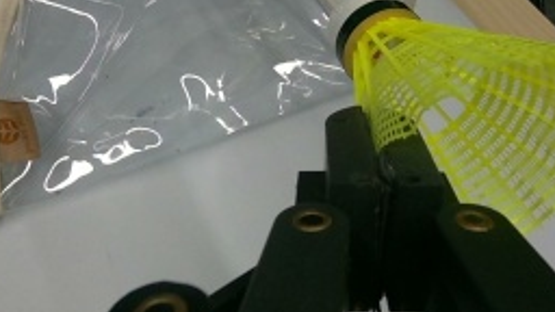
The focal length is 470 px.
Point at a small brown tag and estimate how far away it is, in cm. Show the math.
Position in the image: (16, 128)
Edges: (17, 102), (17, 161)
Apparent size = 161 - 102 = 59 px
Actual size ≈ 3.0 cm
Distance = focal length · actual size / apparent size = 470 · 3.0 / 59 = 23.9 cm
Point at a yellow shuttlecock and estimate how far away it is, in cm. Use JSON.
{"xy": [514, 102], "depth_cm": 10.5}
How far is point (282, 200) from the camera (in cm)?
26.6
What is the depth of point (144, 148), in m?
0.268
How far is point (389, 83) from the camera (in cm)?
10.1
